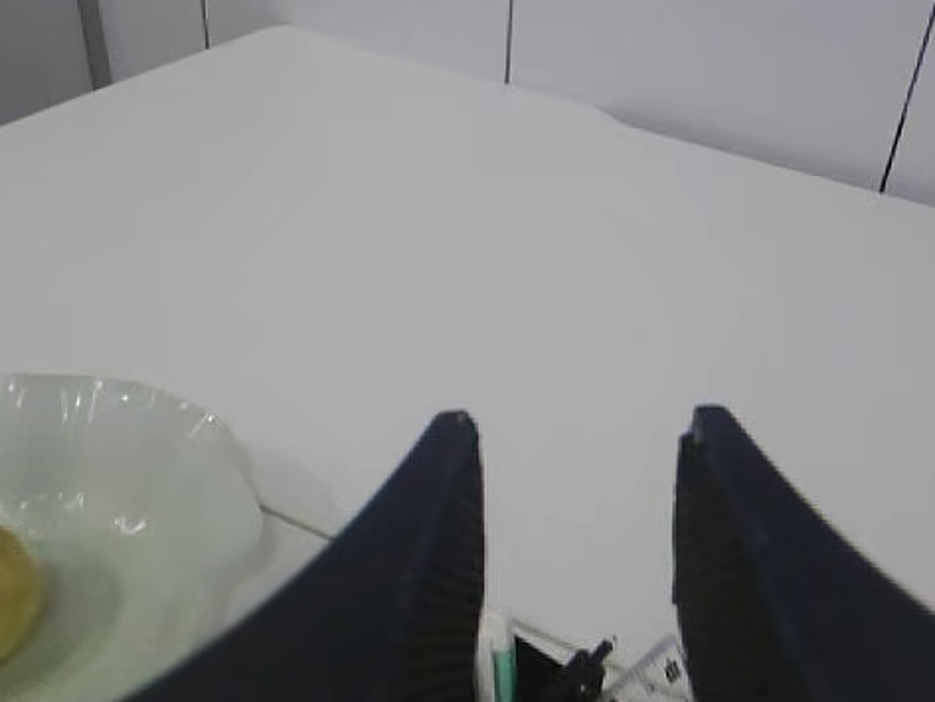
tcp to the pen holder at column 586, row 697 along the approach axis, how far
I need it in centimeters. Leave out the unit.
12.6
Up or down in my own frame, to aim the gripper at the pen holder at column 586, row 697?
down
